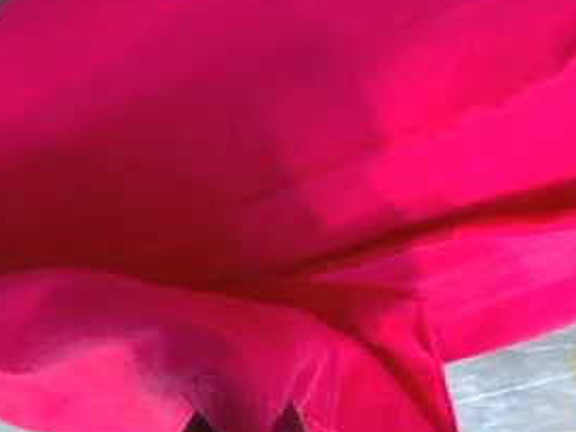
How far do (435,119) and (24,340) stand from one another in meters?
0.104

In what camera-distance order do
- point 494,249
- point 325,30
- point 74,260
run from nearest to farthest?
1. point 325,30
2. point 74,260
3. point 494,249

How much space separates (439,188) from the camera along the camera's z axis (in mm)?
219

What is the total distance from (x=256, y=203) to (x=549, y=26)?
7.9 cm

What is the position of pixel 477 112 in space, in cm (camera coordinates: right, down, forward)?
(4.3, -2.3, 19.2)

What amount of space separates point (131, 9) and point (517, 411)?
1.303 feet

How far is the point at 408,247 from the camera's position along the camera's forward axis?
0.234 m

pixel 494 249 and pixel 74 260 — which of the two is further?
pixel 494 249

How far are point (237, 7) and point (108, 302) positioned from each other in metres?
0.064

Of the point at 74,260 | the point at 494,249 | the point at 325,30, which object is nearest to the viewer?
the point at 325,30

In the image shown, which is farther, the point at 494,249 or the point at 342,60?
the point at 494,249

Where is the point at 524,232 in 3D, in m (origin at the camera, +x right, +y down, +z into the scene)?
(0.067, 0.005, 0.235)

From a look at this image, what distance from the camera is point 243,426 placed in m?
0.120

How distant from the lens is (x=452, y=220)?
0.232 metres

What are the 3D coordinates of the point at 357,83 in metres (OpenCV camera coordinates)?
(0.015, -0.027, 0.177)

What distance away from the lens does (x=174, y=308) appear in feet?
0.542

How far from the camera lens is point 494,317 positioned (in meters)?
0.295

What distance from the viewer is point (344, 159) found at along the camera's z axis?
0.657 ft

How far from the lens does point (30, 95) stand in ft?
0.540

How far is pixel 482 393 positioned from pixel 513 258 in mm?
194

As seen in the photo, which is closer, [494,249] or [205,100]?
[205,100]

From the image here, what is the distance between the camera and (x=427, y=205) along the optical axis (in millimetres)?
224

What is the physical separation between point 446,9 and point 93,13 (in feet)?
0.219
